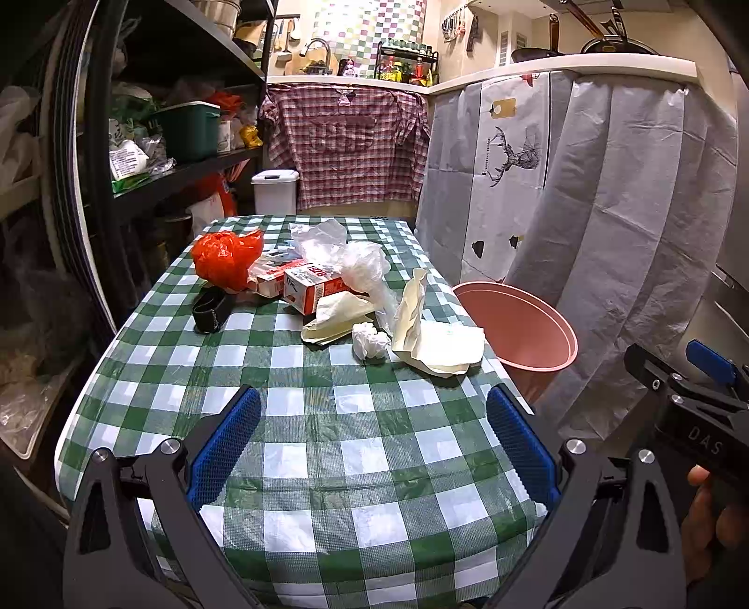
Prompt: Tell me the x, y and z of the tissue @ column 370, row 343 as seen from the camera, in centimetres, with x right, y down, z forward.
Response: (-0.5, 3.7, 27.7)

